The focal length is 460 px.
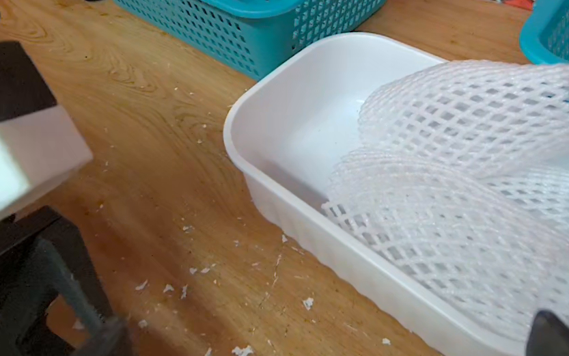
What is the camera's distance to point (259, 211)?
1.155 feet

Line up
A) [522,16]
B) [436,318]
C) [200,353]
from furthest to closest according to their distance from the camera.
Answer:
[522,16]
[200,353]
[436,318]

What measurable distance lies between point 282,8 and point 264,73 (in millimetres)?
90

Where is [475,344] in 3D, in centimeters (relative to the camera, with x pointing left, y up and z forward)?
(-8.8, -6.8, 22.0)

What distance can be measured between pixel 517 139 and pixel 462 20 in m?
0.28

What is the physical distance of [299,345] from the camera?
0.29m

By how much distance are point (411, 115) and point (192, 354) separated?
0.18 m

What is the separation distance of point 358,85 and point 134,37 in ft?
0.92

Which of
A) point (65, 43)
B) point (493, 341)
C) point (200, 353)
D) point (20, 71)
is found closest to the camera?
point (20, 71)

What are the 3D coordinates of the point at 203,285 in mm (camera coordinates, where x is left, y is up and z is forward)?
(50, -60, 321)

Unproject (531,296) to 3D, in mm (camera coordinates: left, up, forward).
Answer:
(-120, -52, 224)

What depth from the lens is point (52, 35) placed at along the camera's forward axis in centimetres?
54.5

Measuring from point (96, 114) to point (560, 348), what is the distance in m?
0.43

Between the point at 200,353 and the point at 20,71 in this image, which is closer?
the point at 20,71

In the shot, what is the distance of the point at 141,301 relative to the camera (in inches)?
12.58

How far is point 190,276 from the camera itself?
1.070ft

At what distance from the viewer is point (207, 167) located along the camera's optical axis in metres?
0.39

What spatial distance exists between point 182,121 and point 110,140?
0.197 ft

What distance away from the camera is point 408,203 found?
258 millimetres

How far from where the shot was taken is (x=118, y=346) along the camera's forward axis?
101 mm

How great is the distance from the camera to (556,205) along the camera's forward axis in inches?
10.27

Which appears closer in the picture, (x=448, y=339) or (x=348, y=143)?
(x=448, y=339)

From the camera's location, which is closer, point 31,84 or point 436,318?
point 31,84
